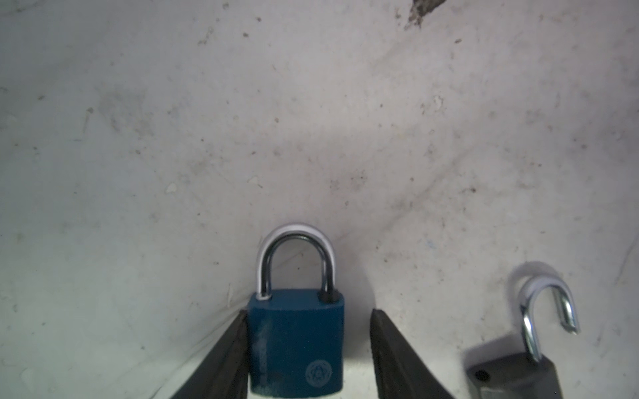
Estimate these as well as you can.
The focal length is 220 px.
Q1. If this photo were printed across a two-page spread, which page would the black padlock at column 520, row 376 be on, right or left? Return JSON.
A1. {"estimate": "right"}

Q2. With x growing to the right, is centre_x minus the black padlock at column 520, row 376's x less than zero? Return JSON.
A2. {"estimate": "yes"}

